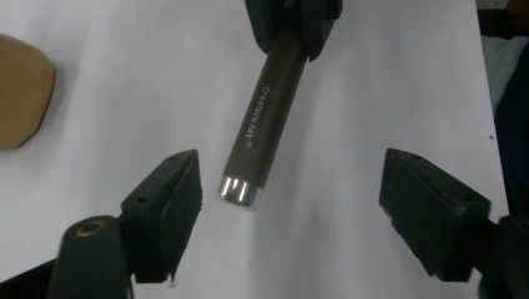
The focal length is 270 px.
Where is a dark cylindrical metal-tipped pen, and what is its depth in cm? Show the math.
Position in the image: (245, 176)
Endpoints: (247, 109), (284, 123)
Size in pixels = √((284 − 247)² + (123 − 109)²) = 40 px
Actual size ≈ 1.7 cm
Distance = focal length × actual size ÷ size in pixels = 270 × 1.7 ÷ 40 = 11.5 cm
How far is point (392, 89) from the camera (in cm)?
15.4
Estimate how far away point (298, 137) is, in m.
0.155
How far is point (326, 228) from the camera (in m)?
0.138
